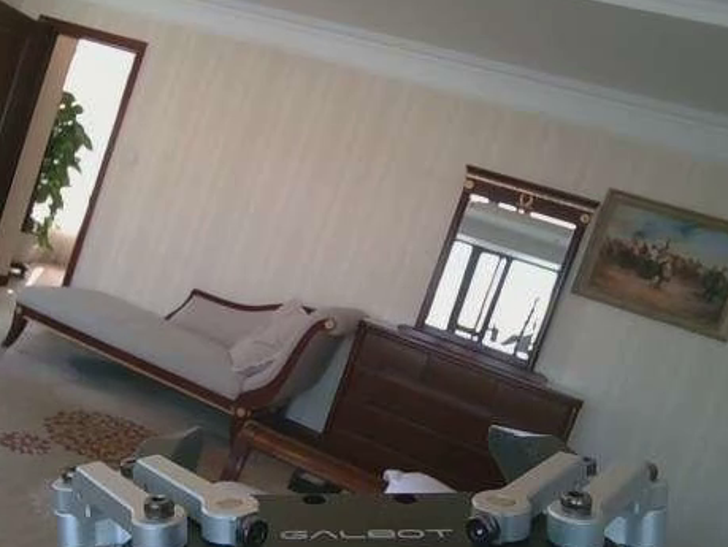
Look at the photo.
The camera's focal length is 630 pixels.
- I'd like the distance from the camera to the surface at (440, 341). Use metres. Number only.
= 3.60
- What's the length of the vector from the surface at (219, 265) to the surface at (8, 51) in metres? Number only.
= 2.12
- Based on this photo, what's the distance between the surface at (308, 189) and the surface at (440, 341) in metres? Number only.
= 1.24
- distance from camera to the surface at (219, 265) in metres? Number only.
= 3.99
